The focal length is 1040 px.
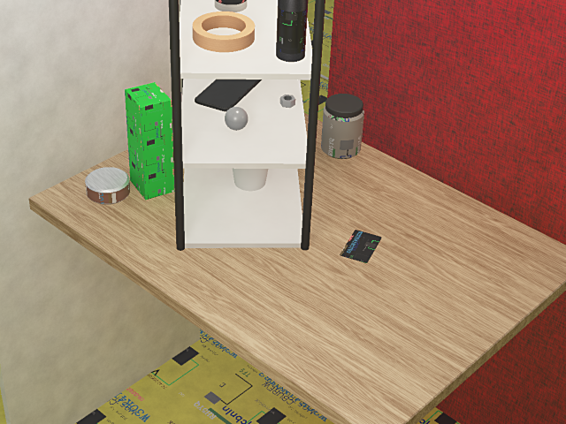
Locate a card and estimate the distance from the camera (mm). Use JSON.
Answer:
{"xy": [361, 246], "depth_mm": 1928}

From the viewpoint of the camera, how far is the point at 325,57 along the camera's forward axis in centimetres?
449.4

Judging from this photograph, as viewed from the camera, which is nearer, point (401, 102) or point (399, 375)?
point (399, 375)

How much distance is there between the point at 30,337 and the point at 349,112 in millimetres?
987

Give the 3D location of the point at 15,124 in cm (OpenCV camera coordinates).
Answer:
(-56.0, -18.4, 218.1)

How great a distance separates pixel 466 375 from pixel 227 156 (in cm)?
55.0

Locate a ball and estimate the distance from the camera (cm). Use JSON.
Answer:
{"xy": [236, 118], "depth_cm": 185.8}

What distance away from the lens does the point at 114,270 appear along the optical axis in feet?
8.641

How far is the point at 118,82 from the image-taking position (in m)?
2.353

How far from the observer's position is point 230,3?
1863 millimetres

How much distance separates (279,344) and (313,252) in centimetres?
25.2

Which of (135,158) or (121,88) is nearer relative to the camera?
(135,158)

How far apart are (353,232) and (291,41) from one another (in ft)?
1.385

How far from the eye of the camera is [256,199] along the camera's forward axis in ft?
6.628

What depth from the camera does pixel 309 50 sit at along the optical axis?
176.9cm

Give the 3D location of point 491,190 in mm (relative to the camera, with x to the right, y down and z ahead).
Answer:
(481, -50, 2408)

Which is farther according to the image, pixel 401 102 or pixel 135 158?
pixel 401 102

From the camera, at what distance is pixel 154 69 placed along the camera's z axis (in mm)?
2422

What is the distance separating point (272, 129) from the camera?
6.216 feet
